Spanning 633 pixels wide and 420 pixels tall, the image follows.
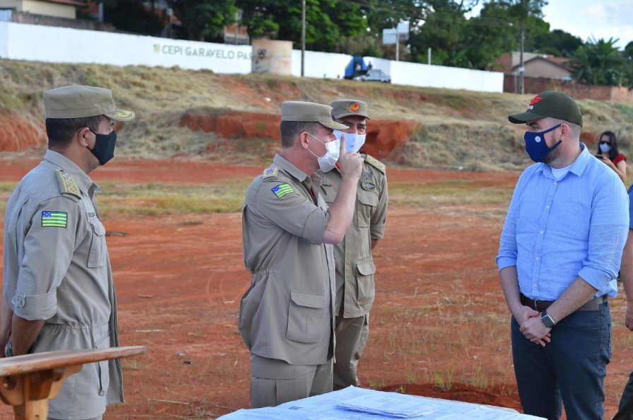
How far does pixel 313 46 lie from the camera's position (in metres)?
61.5

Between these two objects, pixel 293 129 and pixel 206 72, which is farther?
pixel 206 72

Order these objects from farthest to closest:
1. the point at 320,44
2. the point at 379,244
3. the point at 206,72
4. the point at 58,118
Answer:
the point at 320,44 > the point at 206,72 > the point at 379,244 > the point at 58,118

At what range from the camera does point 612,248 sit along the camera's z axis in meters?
4.00

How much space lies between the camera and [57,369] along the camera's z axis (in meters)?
2.63

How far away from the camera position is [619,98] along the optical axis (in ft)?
229

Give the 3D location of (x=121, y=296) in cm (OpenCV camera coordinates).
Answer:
(-239, 106, 1023)

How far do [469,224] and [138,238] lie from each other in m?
6.53

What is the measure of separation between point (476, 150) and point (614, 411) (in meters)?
28.5

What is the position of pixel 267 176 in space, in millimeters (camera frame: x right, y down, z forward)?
(-235, -158, 3970)

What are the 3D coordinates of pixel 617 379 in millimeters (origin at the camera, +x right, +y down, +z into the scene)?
(2479, 1396, 6801)

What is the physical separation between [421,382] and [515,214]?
108 inches

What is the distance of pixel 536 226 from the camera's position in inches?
165

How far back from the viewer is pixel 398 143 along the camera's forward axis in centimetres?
3373

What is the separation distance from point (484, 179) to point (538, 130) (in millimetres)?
23224

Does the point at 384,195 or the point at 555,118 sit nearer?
the point at 555,118

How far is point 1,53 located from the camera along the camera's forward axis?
1568 inches

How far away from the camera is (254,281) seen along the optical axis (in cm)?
403

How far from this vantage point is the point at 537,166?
4.35 metres

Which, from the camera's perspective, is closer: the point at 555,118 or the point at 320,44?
the point at 555,118

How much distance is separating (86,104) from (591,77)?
75160 mm

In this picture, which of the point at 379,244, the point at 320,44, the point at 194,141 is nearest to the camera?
the point at 379,244

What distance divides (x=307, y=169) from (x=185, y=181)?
21.0 m
